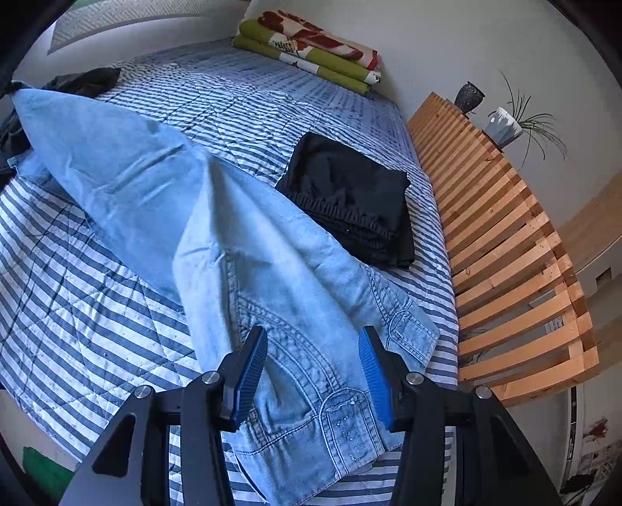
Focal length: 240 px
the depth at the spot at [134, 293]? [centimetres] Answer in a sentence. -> In camera coordinates, the spot at [134, 293] has a depth of 20.2 centimetres.
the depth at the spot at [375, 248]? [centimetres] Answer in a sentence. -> In camera coordinates, the spot at [375, 248] has a depth of 33.1 centimetres.
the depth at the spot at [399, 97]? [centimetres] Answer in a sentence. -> In camera coordinates, the spot at [399, 97] has a depth of 127.6 centimetres.
